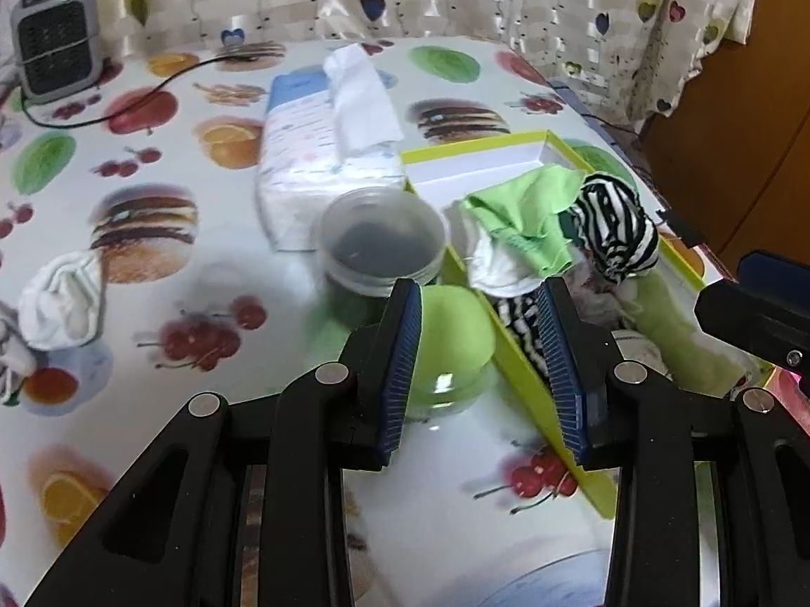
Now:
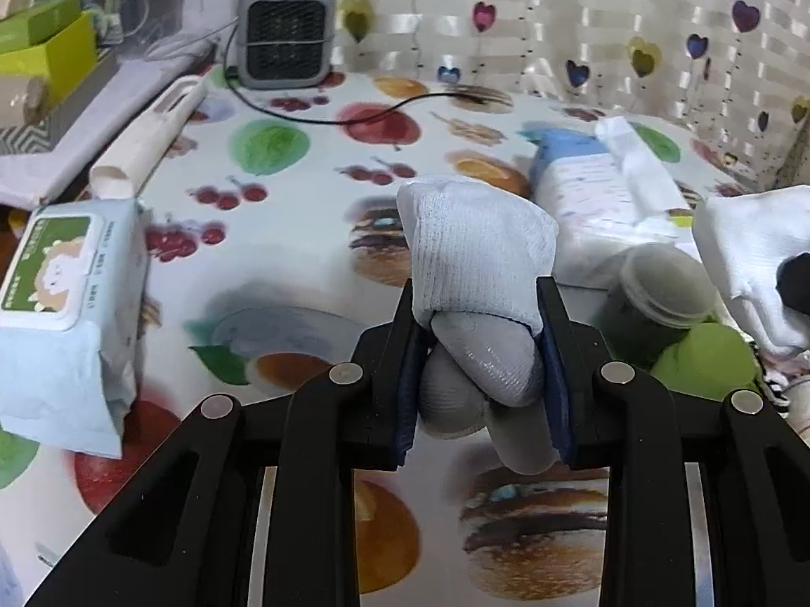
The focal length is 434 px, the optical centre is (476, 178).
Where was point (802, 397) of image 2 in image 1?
hidden
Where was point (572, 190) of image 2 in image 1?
[275, 142]
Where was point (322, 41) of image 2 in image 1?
[86, 38]
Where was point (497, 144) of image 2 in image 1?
[254, 103]
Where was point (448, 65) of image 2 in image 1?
[232, 27]
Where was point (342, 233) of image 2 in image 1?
[86, 237]
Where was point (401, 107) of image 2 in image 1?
[165, 86]
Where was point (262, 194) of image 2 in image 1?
[29, 213]
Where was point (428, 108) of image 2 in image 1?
[193, 80]
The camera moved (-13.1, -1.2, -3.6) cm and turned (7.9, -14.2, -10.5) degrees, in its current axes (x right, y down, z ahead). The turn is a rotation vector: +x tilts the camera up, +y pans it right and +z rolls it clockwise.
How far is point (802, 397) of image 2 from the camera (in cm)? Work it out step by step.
Match in image 1: hidden, so can't triangulate
Estimated depth ≈ 20.5 cm
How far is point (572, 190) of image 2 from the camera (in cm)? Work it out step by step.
Match in image 1: (275, 142)
Lens distortion: too large to triangulate
Estimated depth ≈ 32.0 cm
